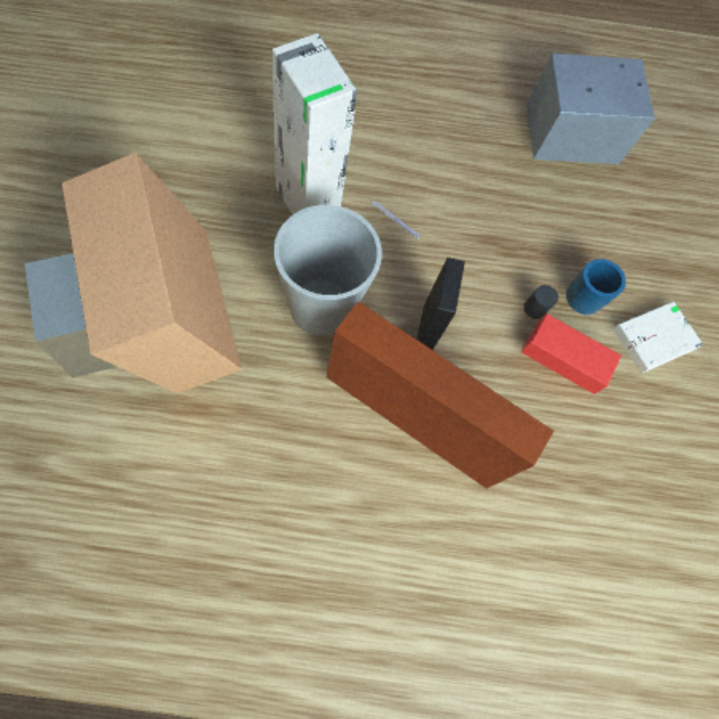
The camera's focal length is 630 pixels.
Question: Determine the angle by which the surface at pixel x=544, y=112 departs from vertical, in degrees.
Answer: 0°

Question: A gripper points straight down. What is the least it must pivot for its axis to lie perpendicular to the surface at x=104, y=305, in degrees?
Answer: 17°

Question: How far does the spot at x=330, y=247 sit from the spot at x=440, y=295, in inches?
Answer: 4 inches

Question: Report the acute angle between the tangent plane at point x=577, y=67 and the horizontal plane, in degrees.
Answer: 0°

